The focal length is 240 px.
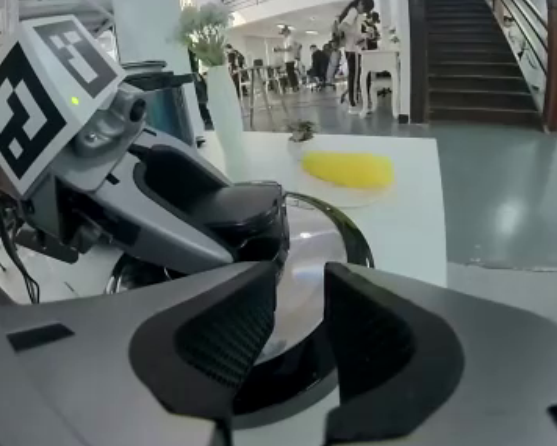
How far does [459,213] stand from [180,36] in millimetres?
1318

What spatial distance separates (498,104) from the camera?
1601 millimetres

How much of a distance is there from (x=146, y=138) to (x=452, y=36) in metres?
3.91

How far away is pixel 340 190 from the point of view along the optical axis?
35.1 cm

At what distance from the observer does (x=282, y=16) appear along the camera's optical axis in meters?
4.97

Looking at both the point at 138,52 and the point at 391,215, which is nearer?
the point at 391,215

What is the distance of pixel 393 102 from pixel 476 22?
2202 mm

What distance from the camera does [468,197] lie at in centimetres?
105.2

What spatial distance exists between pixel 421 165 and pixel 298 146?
0.23 metres

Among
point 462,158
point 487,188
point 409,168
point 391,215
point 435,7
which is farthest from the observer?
point 435,7

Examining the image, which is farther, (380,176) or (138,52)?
(138,52)

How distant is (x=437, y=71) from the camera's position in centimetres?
202.0

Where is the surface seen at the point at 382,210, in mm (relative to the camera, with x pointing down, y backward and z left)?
(-12, -299, -136)

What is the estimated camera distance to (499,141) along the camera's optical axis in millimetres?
1368

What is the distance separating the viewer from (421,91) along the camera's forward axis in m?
1.77

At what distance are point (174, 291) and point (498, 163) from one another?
6.203 feet

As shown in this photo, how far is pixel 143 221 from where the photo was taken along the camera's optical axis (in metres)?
0.13

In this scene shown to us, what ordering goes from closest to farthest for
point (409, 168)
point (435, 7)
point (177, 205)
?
point (177, 205)
point (409, 168)
point (435, 7)

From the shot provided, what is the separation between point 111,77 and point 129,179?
0.07m

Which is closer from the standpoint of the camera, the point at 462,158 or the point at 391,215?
the point at 391,215

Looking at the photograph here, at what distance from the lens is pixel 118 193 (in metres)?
0.13

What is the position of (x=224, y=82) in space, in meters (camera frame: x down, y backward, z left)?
(-0.309, -0.466, 0.130)

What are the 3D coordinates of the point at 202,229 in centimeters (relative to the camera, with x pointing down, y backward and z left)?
(0.5, -15.5, 4.9)
